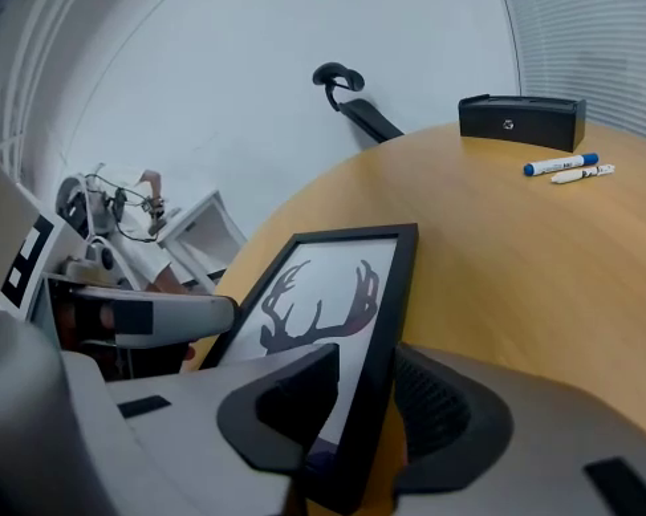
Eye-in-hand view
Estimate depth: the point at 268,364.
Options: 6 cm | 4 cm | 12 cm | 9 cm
9 cm
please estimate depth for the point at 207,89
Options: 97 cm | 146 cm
97 cm
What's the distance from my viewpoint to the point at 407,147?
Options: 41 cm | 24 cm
41 cm
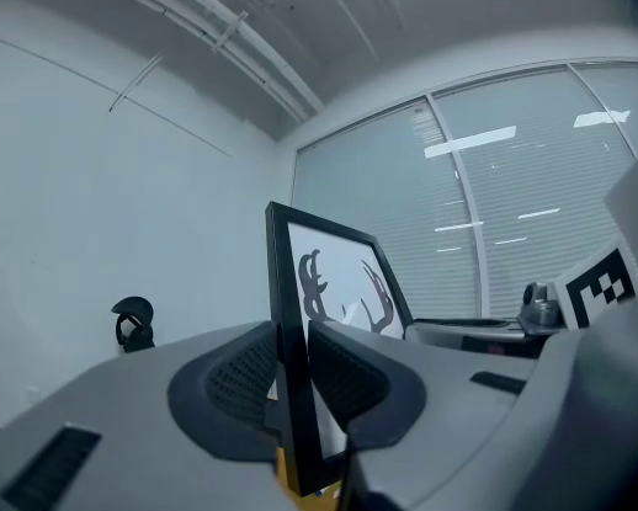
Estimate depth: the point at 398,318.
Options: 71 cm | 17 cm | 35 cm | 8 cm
17 cm
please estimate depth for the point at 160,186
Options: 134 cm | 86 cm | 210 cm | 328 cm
86 cm
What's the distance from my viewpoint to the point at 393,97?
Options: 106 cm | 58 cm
106 cm
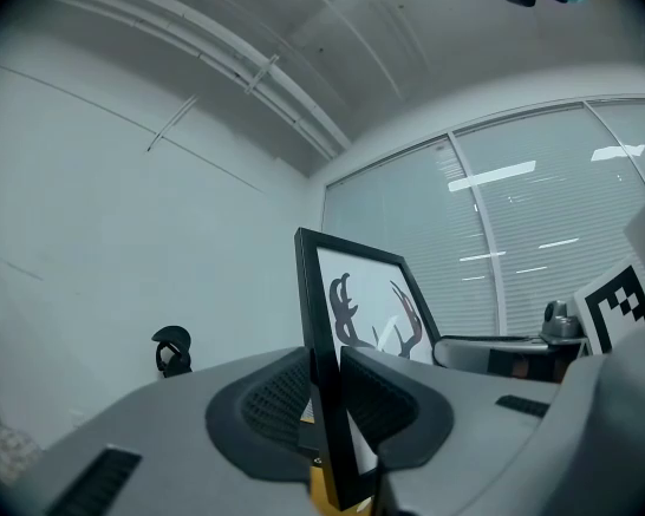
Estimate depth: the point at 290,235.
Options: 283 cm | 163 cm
163 cm
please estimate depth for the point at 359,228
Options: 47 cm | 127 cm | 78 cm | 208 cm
127 cm
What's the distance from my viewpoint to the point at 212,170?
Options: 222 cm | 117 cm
117 cm
